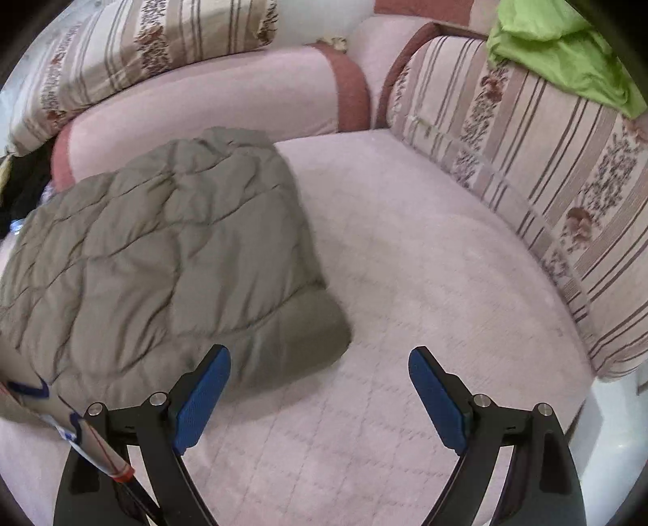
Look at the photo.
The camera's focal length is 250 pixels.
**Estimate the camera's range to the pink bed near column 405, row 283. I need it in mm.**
It's about 262 millimeters away.

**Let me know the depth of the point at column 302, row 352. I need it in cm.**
14.1 centimeters from the camera.

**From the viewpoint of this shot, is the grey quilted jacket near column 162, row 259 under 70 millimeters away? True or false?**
False.

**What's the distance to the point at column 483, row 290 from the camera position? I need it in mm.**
Roughly 263 millimeters.

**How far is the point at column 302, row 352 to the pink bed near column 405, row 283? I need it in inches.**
6.4 inches

